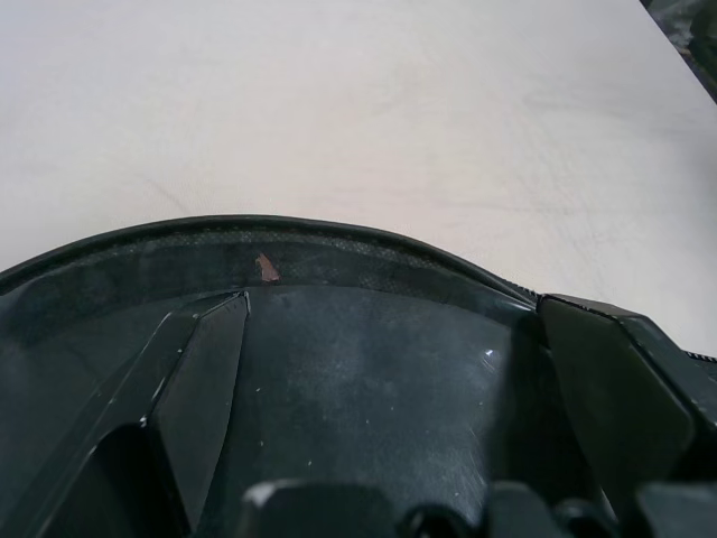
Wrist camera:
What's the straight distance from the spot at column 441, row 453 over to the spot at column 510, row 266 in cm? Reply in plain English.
In the real scene, the spot at column 441, row 453 and the spot at column 510, row 266 are separated by 7.1 centimeters, point to point.
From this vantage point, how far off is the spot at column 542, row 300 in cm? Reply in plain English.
From the look of it, the spot at column 542, row 300 is 10.1 centimeters from the camera.
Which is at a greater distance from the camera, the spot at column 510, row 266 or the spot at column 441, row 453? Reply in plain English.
Given the spot at column 510, row 266 and the spot at column 441, row 453, the farther one from the lens is the spot at column 510, row 266.
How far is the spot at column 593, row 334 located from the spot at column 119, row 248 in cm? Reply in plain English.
The real-world distance between the spot at column 593, row 334 and the spot at column 119, row 248 is approximately 10.9 centimeters.
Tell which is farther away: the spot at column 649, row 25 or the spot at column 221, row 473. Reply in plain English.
Of the spot at column 649, row 25 and the spot at column 221, row 473, the more remote from the camera is the spot at column 649, row 25.
